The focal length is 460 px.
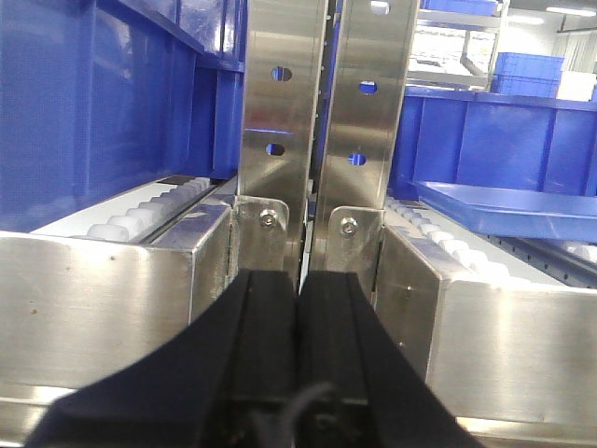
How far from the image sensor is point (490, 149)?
28.19 inches

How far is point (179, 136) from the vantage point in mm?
584

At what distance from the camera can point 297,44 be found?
296 mm

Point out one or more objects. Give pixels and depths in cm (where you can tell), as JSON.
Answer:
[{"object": "tray", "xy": [507, 207]}, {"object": "perforated uprights", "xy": [347, 105], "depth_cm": 30.6}]

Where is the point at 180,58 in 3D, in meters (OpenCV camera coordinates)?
(-0.125, -0.170, 0.543)

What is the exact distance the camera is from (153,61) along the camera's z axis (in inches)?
17.80

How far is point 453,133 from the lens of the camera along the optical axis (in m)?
0.709

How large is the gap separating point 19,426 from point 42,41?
0.672 feet

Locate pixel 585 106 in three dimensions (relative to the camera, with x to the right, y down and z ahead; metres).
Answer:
(0.452, -0.146, 0.704)

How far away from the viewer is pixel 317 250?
1.051 ft

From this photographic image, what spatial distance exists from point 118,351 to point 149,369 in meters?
0.150

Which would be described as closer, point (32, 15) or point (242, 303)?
point (242, 303)

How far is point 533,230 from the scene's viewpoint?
41.4cm

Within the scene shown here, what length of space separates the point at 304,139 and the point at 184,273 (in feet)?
0.457

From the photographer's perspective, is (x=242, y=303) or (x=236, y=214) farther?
(x=236, y=214)

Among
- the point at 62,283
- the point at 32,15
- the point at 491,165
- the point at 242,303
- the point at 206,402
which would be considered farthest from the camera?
the point at 491,165

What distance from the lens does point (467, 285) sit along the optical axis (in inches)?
8.13

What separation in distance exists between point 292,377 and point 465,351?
16.3cm
